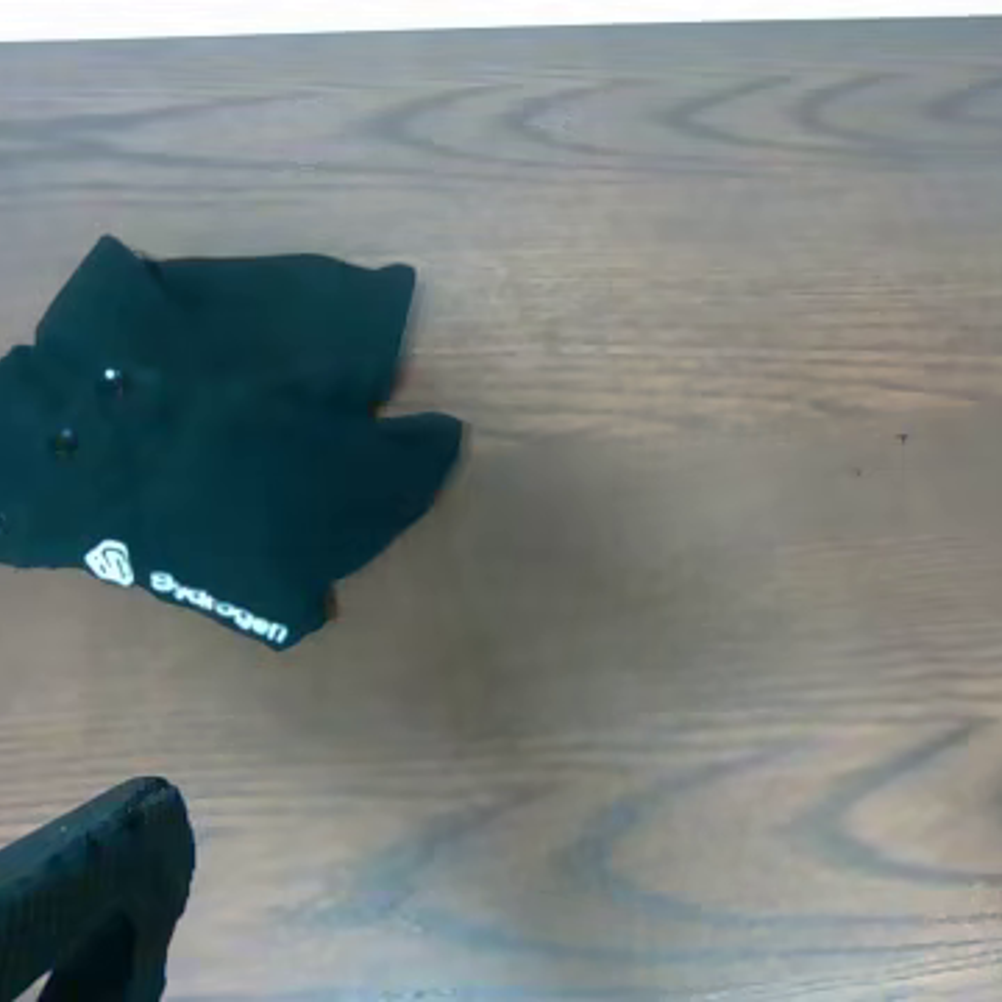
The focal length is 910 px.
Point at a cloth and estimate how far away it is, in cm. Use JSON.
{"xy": [162, 455], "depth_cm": 41.1}
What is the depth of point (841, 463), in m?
0.510
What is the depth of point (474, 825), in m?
0.410
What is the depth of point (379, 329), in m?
0.468
